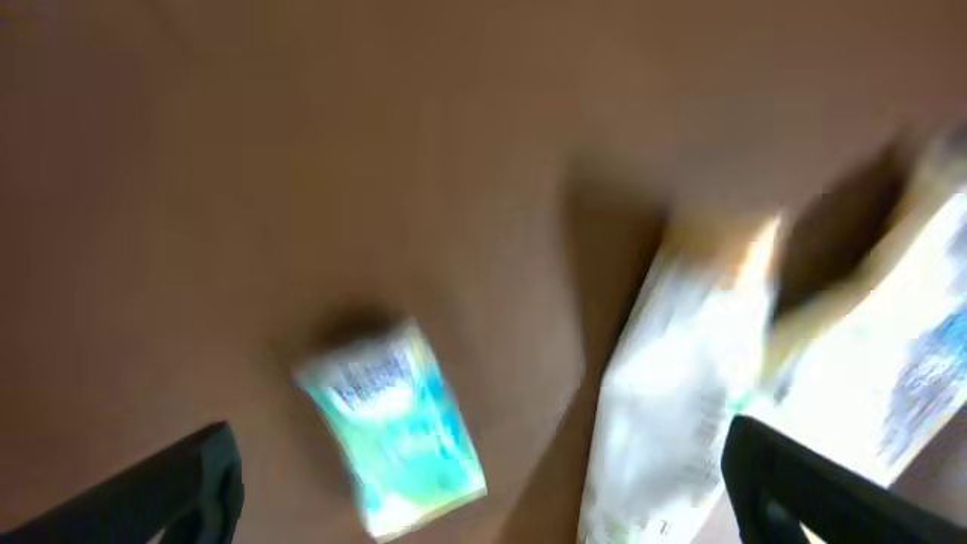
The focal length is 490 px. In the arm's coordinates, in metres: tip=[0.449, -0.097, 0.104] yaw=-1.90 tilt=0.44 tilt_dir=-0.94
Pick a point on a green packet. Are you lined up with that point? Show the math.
Green packet: pixel (373, 384)
Spot straight below the gripper: (417, 337)
Error right in the image ≈ -0.016 m
Error up in the image ≈ -0.014 m
Image right, in the arm's axes = (cos(yaw), sin(yaw)) = (cos(-1.90), sin(-1.90)) = (-0.323, -0.946)
Image up, in the arm's axes = (-sin(yaw), cos(yaw)) = (0.946, -0.323)
Move = error right · image right + error up · image up = -0.016 · (-0.323, -0.946) + (-0.014) · (0.946, -0.323) = (-0.008, 0.020) m
New position = tip + move = (0.449, -0.097) + (-0.008, 0.020) = (0.441, -0.077) m
Distance to move = √((-0.008)² + 0.020²) = 0.022 m
Lined up (within 0.02 m)? 0.022 ≥ 0.02, so no
